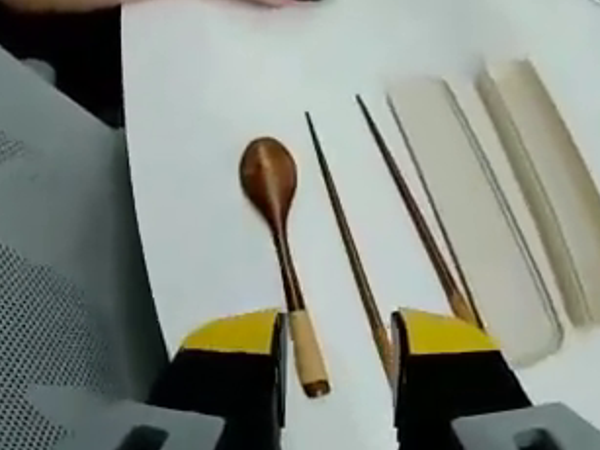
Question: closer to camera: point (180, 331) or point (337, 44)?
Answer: point (180, 331)

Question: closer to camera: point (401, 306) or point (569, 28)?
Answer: point (401, 306)

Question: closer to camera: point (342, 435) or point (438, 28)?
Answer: point (342, 435)

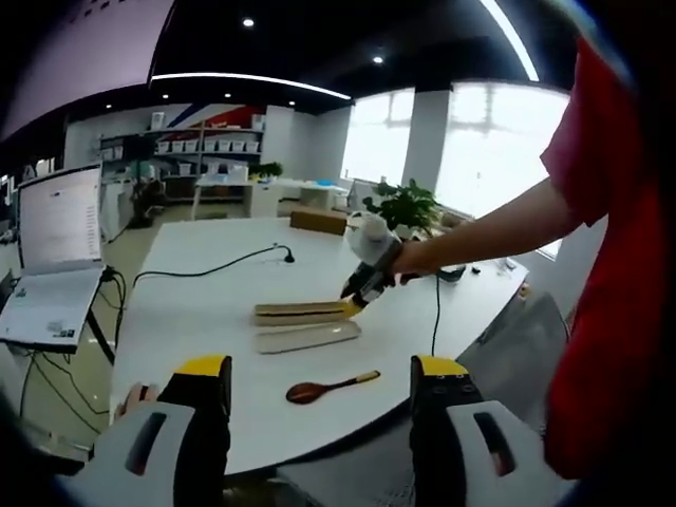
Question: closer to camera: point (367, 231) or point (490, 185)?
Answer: point (367, 231)

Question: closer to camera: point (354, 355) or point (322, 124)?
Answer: point (354, 355)

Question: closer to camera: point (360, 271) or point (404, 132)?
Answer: point (360, 271)

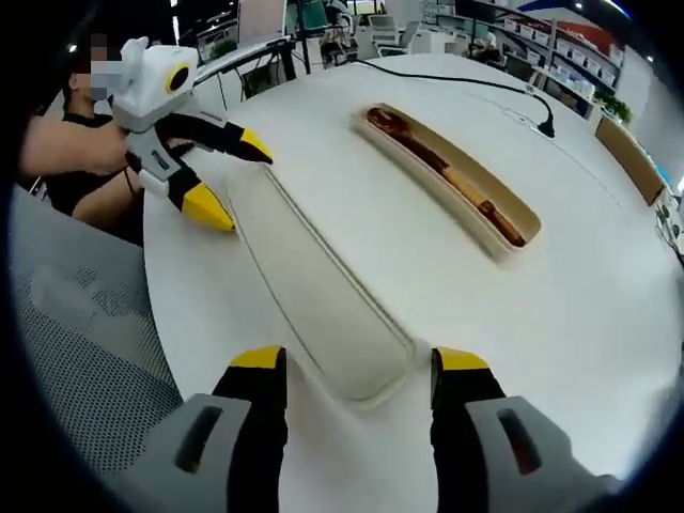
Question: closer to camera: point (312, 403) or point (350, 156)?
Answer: point (312, 403)

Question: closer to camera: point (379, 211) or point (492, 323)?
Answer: point (492, 323)

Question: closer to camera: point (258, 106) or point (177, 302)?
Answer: point (177, 302)

